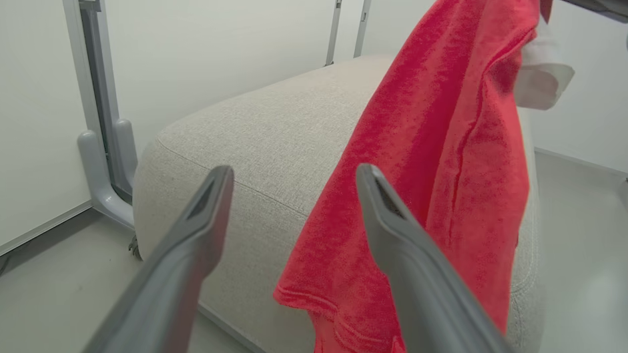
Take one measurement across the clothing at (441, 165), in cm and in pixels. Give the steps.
True size ≈ 11.1 cm
Opposite edges: (344, 150), (529, 180)
Size in the image = √((529 − 344)² + (180 − 150)²) = 187 px
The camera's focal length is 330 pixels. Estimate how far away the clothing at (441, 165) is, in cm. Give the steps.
Depth = focal length × true size / size in the image = 330 × 11.1 / 187 = 19.6 cm
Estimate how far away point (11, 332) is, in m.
0.52
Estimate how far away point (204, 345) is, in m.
0.54
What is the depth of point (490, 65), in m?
0.16
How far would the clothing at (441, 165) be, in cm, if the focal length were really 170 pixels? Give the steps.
Depth = focal length × true size / size in the image = 170 × 11.1 / 187 = 10.1 cm
